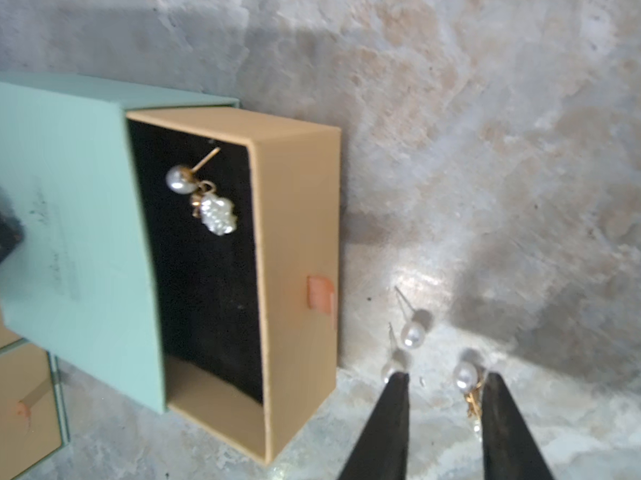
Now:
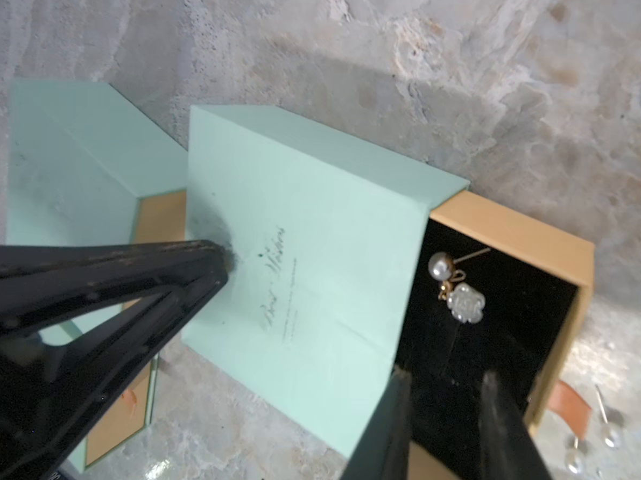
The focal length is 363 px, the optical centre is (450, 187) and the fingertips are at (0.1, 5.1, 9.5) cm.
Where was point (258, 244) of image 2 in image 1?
[27, 201]
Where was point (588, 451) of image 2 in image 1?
[408, 361]
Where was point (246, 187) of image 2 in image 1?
[0, 142]
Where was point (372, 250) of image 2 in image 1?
[97, 169]
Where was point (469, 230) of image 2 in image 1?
[173, 124]
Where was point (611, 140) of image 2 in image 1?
[337, 15]
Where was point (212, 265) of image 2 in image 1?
out of view
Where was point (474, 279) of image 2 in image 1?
[224, 188]
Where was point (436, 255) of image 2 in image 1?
[174, 167]
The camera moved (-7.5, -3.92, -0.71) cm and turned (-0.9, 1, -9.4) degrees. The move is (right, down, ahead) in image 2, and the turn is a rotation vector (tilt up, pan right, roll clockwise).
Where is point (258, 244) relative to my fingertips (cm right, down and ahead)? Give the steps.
Match in image 1: (27, 201)
Lens distortion: small
Corrected for the turn = (27, 201) rotated by (0.9, -1, 9.4) degrees = (15, 124)
Disparity in x = 15 - 258 = -243 px
Pixels from centre = 15 - 450 = -435 px
Depth = (focal length * move right - pixels from centre * move ahead) / disparity = (363 * (-7.5) - (-435) * (-0.71)) / (-243) = (-2722.5 - 308.85) / (-243) = -3031.35 / (-243) = 12.5 cm
Right of the camera ~ -6.6 cm
Down from the camera ~ 1.8 cm
From the fingertips = (right, down, depth) - fingertips = (-6.6, 1.8, 12.5) - (0.1, 5.1, 9.5) = (-6.7, -3.3, 3.0) cm
Between the fingers? no
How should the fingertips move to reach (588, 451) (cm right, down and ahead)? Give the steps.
Match in image 1: (408, 361)
Lens distortion: small
Corrected for the turn = (408, 361) rotated by (0.9, -1, 9.4) degrees = (375, 345)
Disparity in x = 375 - 588 = -213 px
Pixels from centre = 375 - 450 = -75 px
Depth = (focal length * move right - pixels from centre * move ahead) / disparity = (363 * (-7.5) - (-75) * (-0.71)) / (-213) = (-2722.5 - 53.25) / (-213) = -2775.75 / (-213) = 13.0 cm
Right of the camera ~ 5.0 cm
Down from the camera ~ 8.9 cm
From the fingertips = (right, down, depth) - fingertips = (5.0, 8.9, 13.0) - (0.1, 5.1, 9.5) = (4.9, 3.8, 3.5) cm
Between the fingers? no
